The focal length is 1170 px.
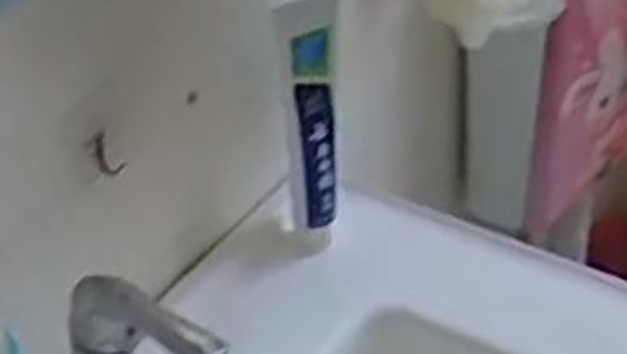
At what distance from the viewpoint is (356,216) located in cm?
95.5

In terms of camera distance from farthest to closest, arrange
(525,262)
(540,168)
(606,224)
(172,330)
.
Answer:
(606,224), (540,168), (525,262), (172,330)

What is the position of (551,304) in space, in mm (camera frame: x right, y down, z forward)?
(184, 98, 912)

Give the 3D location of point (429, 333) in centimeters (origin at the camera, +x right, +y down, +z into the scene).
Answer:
(8.3, 11.2, 84.3)

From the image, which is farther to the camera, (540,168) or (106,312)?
(540,168)

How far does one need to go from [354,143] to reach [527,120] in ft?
0.580

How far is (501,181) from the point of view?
4.076ft

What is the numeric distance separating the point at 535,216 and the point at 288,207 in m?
0.490

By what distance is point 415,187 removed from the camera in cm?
126.2

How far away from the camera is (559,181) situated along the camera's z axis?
126.9cm

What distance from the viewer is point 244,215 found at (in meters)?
0.860

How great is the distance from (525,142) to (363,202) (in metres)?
0.292

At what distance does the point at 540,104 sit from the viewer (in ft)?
3.662

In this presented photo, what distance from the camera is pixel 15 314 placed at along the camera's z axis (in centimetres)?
70.7

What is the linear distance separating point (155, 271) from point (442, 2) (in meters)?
0.275

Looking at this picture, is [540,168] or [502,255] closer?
[502,255]

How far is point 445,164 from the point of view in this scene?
1.226 metres

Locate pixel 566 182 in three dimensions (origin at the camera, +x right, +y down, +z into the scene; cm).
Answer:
(27.6, 0.6, 128.4)

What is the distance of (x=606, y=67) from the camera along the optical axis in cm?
118.3

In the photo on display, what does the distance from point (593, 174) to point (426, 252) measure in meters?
0.424

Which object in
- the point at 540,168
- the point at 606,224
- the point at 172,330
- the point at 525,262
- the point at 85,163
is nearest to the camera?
the point at 172,330

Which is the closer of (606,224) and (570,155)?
(570,155)

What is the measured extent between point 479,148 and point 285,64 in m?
0.445
